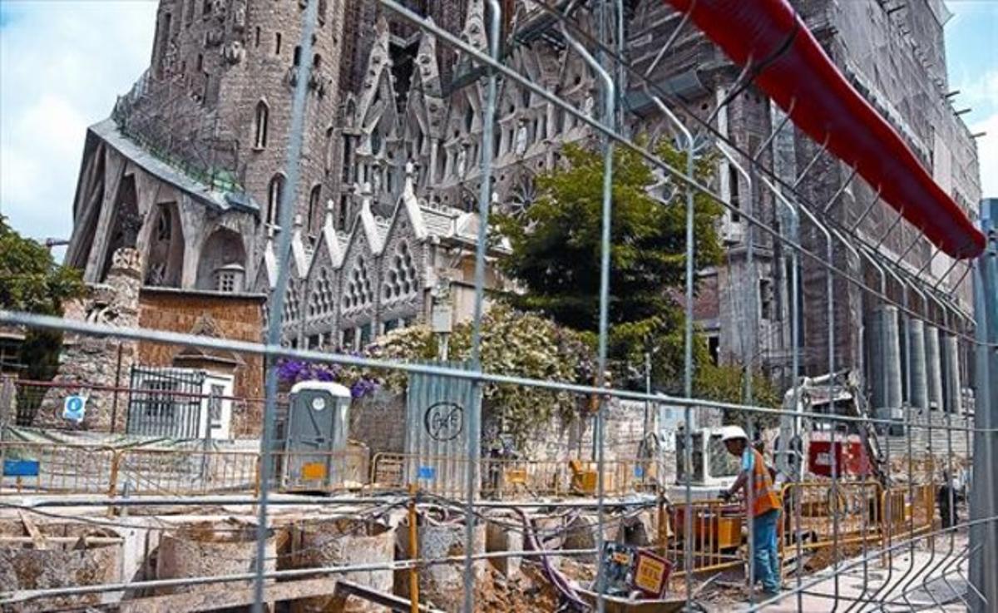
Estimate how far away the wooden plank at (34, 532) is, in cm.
654.3
